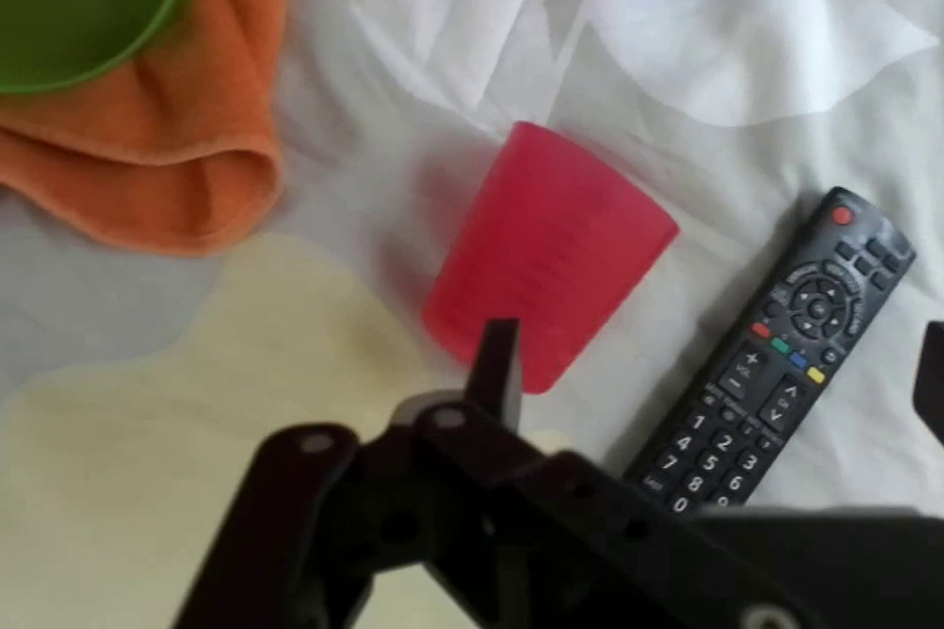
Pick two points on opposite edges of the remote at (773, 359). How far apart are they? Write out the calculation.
Real span ≈ 4.9 cm
Opposite edges: (730, 329), (821, 394)
Span in pixels = √((821 − 730)² + (394 − 329)²) = 112 px
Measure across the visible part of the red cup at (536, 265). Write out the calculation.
Real span ≈ 6.3 cm
Opposite edges: (467, 218), (609, 315)
Span in pixels = √((609 − 467)² + (315 − 218)²) = 172 px
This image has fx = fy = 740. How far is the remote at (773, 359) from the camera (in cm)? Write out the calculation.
Distance = focal length × real span ÷ span in pixels = 740 × 4.9 ÷ 112 = 32.4 cm
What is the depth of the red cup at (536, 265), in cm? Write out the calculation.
Distance = focal length × real span ÷ span in pixels = 740 × 6.3 ÷ 172 = 27.1 cm
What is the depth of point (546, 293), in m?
0.263
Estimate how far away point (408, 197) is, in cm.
30.4
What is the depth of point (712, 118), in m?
0.330
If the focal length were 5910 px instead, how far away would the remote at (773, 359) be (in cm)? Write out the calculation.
Distance = focal length × real span ÷ span in pixels = 5910 × 4.9 ÷ 112 = 258.6 cm
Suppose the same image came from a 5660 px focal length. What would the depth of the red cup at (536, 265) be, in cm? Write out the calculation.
Distance = focal length × real span ÷ span in pixels = 5660 × 6.3 ÷ 172 = 207.3 cm
